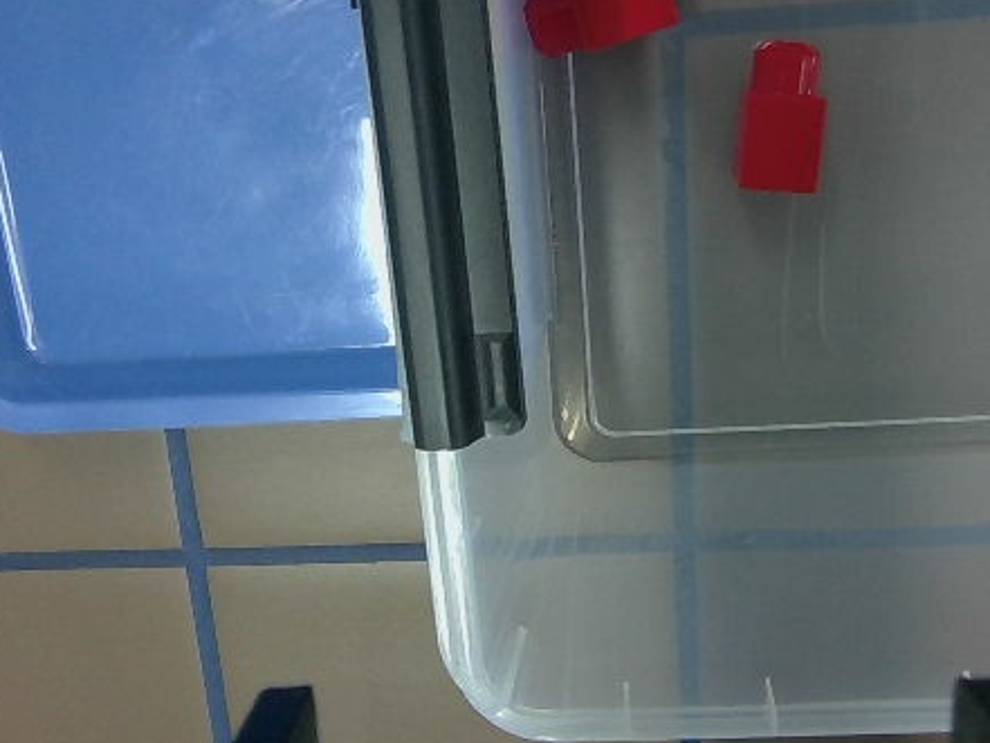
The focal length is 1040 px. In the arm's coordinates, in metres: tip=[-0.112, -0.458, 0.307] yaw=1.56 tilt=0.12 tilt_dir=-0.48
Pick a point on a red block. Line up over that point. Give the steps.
Red block: at (782, 124)
Where the gripper would land: (617, 306)
Offset right in the picture ≈ 0.064 m
Offset up in the picture ≈ 0.079 m
Picture right, in the arm's axes = (cos(yaw), sin(yaw)) = (cos(1.56), sin(1.56)) = (0.011, 1.000)
Picture up, in the arm's axes = (-sin(yaw), cos(yaw)) = (-1.000, 0.011)
Move = offset right × picture right + offset up × picture up = 0.064 × (0.011, 1.000) + 0.079 × (-1.000, 0.011) = (-0.078, 0.065) m
Goal = tip + move = (-0.112, -0.458) + (-0.078, 0.065) = (-0.190, -0.393) m
Length of the move = √((-0.078)² + 0.065²) = 0.102 m
Lined up before moving (within 0.02 m)? 0.102 ≥ 0.02, so no
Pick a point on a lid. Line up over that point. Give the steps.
Lid: at (115, 25)
Where the gripper would land: (617, 306)
Offset right in the picture ≈ -0.212 m
Offset up in the picture ≈ 0.126 m
Picture right, in the arm's axes = (cos(yaw), sin(yaw)) = (cos(1.56), sin(1.56)) = (0.011, 1.000)
Picture up, in the arm's axes = (-sin(yaw), cos(yaw)) = (-1.000, 0.011)
Move = offset right × picture right + offset up × picture up = -0.212 × (0.011, 1.000) + 0.126 × (-1.000, 0.011) = (-0.128, -0.211) m
Goal = tip + move = (-0.112, -0.458) + (-0.128, -0.211) = (-0.240, -0.669) m
Length of the move = √((-0.128)² + (-0.211)²) = 0.247 m
Lined up before moving (within 0.02 m)? 0.247 ≥ 0.02, so no
